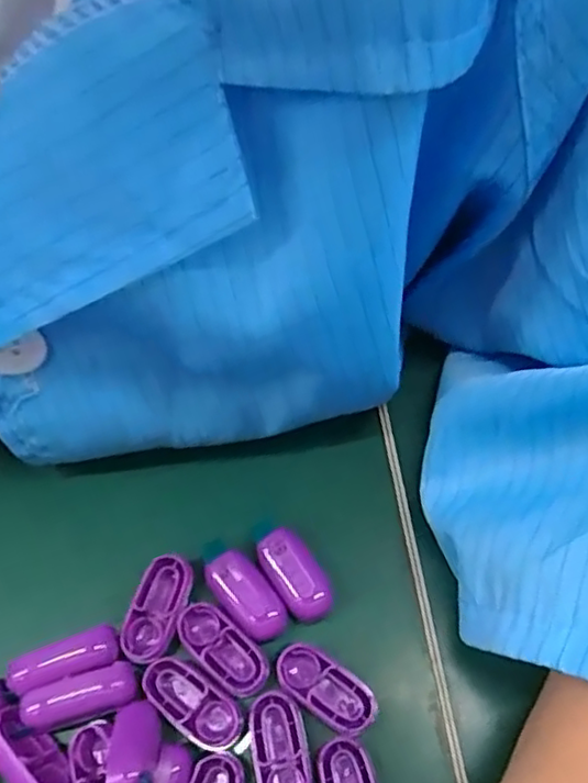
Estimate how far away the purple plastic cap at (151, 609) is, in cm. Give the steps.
Edge pixels: (180, 555), (133, 664)
Physical size ≈ 3.8 cm
Apparent size = √((180 - 133)² + (664 - 555)²) = 119 px
Focal length ≈ 690 px
Depth = focal length · physical size / apparent size = 690 · 3.8 / 119 = 22.0 cm
